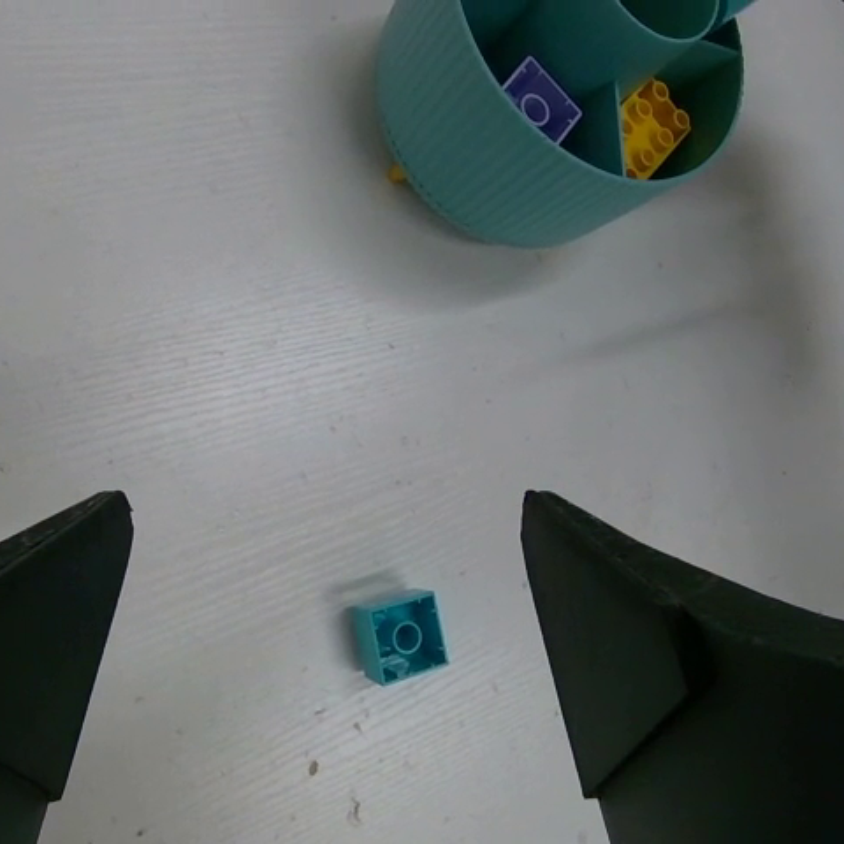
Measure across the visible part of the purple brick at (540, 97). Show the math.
True span ≈ 3.2 cm
Edges: (515, 72), (571, 128)
Span in the image = √((571 − 515)² + (128 − 72)²) = 79 px
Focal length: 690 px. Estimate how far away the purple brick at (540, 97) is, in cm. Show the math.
Depth = focal length × true span / span in the image = 690 × 3.2 / 79 = 27.9 cm
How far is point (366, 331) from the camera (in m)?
0.32
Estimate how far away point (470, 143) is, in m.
0.28
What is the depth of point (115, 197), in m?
0.29
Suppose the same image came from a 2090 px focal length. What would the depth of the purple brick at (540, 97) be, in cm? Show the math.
Depth = focal length × true span / span in the image = 2090 × 3.2 / 79 = 84.7 cm
